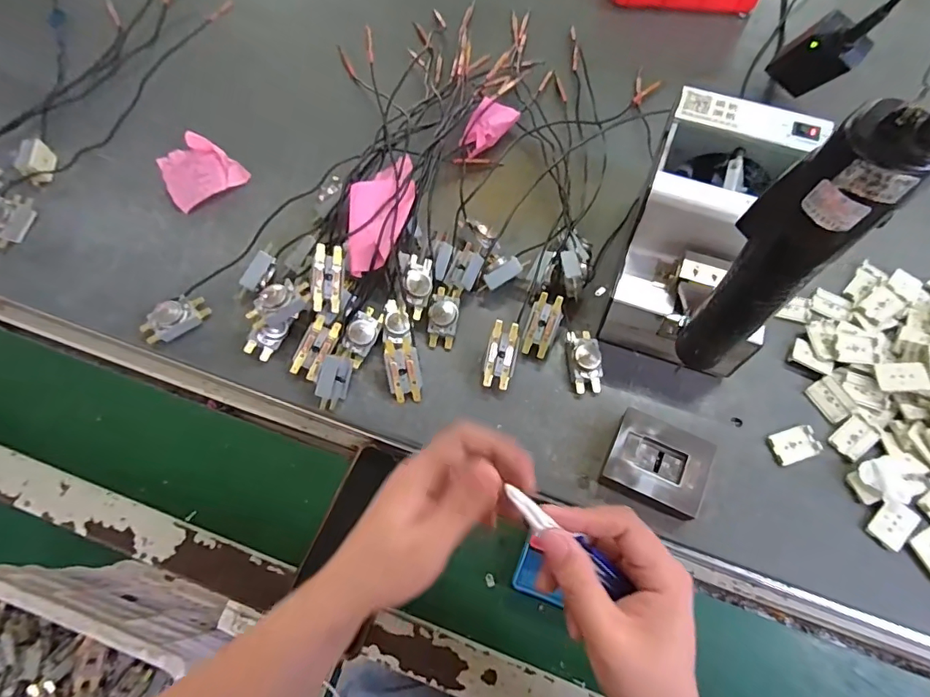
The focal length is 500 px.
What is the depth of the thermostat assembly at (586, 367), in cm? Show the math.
Edge pixels: (582, 331), (586, 393)
Actual span ≈ 5.8 cm
Apparent span = √((586 − 582)² + (393 − 331)²) = 62 px
Depth = focal length × actual span ÷ apparent span = 500 × 5.8 ÷ 62 = 46.8 cm
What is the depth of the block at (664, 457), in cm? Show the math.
Edge pixels: (612, 443), (705, 486)
Actual span ≈ 8.9 cm
Apparent span = √((705 − 612)² + (486 − 443)²) = 102 px
Depth = focal length × actual span ÷ apparent span = 500 × 8.9 ÷ 102 = 43.6 cm
